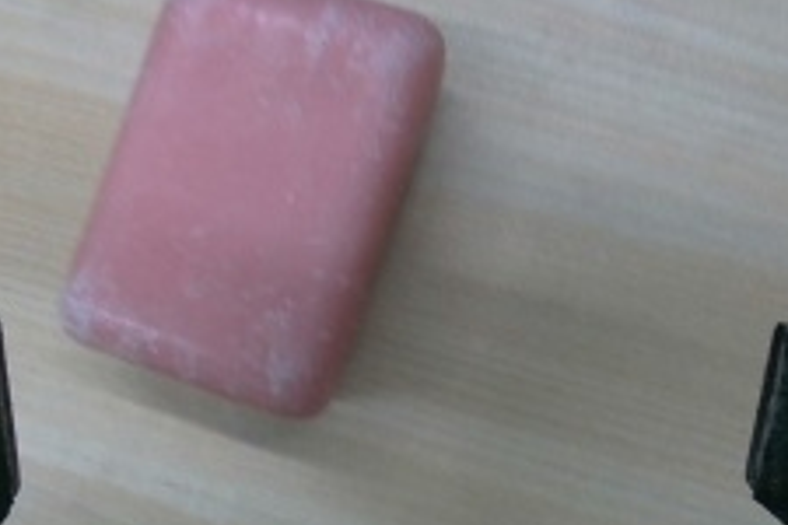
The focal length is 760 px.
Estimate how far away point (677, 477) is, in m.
0.148
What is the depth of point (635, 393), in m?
0.150
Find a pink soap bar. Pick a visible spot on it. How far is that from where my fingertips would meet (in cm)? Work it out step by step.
Where the fingertips would meet: pixel (374, 341), depth ~ 11.2 cm
Pink soap bar: pixel (285, 92), depth ~ 13.4 cm
Ahead = object depth - fingertip depth = 13.4 - 11.2 = 2.2 cm
Right of the fingertips ~ -1.4 cm
Down from the fingertips ~ -4.2 cm
Straight-line distance = sqrt(ahead**2 + right**2 + down**2) = sqrt(2.2**2 + (-1.4)**2 + (-4.2)**2) = 4.9 cm
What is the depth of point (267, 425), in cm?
16.1
